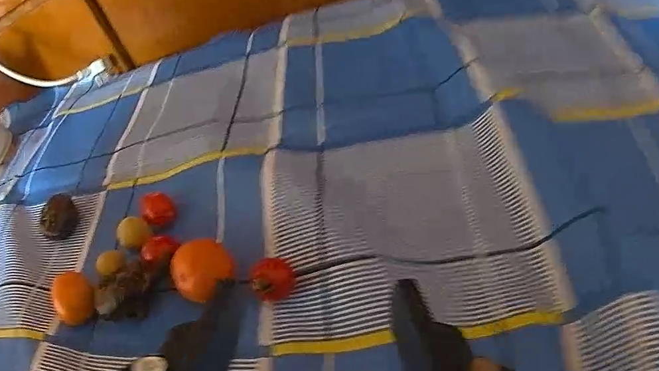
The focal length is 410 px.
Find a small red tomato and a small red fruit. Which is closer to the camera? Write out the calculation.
Small red tomato: at (270, 278), depth ≈ 22.3 cm
Small red fruit: at (159, 248), depth ≈ 25.7 cm
Depths: 22.3 < 25.7
Closer: small red tomato
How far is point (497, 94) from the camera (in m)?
0.264
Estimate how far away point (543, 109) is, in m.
0.272
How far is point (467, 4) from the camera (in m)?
0.388
